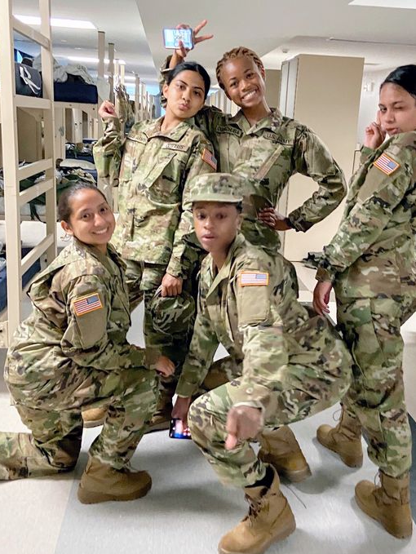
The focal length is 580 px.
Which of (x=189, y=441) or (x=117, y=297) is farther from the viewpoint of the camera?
(x=189, y=441)

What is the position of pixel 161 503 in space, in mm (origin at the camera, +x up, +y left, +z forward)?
(-855, 173, 2249)

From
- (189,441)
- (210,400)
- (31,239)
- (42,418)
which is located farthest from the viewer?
(31,239)

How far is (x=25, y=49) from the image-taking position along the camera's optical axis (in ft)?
42.1

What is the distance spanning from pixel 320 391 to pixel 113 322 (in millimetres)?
807

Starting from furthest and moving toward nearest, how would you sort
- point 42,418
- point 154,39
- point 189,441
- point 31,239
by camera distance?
point 154,39, point 31,239, point 189,441, point 42,418

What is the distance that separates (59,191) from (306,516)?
349cm

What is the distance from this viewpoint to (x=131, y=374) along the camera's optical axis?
7.41ft

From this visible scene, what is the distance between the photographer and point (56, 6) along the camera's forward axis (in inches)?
294

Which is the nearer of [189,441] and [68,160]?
[189,441]

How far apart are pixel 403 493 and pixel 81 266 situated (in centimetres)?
140

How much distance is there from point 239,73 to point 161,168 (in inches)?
20.1

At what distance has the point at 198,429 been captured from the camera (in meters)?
1.90

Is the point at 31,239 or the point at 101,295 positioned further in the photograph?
the point at 31,239

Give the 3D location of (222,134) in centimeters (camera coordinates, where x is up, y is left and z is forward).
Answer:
(63, -6, 255)

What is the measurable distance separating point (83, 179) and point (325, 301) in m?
3.66

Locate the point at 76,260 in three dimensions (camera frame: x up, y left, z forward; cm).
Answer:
(6, 48, 213)

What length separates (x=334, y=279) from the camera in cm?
213

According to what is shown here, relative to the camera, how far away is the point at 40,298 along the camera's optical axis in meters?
2.18

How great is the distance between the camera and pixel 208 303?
2123 mm

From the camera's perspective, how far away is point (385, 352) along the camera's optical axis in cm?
202

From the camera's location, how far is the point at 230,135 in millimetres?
2532

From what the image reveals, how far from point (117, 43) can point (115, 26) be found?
6.74 ft
